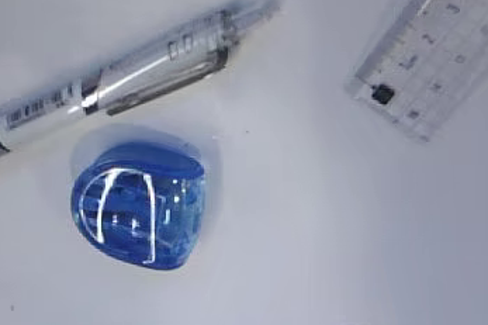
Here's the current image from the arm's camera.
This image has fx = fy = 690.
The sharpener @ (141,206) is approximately 4 cm in width.
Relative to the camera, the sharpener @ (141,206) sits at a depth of 21 cm.
